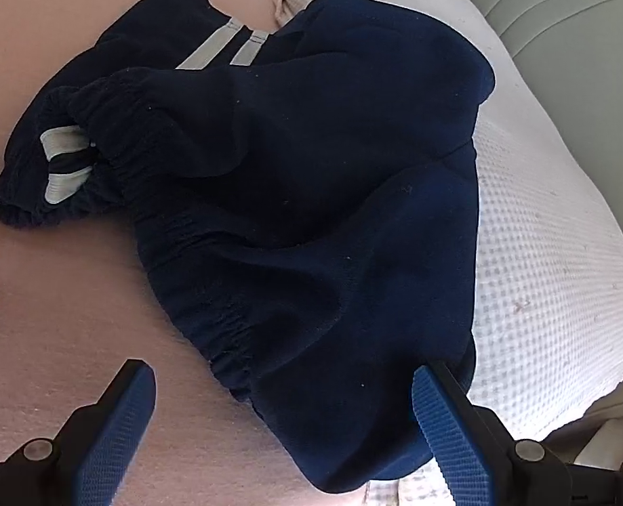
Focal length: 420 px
- So how far away from us is the pillow located at (546, 296) in this picture? [cm]
- Approximately 19.5 centimeters.
- Estimate depth: the spot at (255, 462). [cm]
- Approximately 12.8 centimeters.
- Can you tell how far the spot at (320, 381) is from the camera? [cm]
- Approximately 10.6 centimeters.
- In this picture, how far from the camera is the spot at (594, 115)? [cm]
- Approximately 44.5 centimeters.
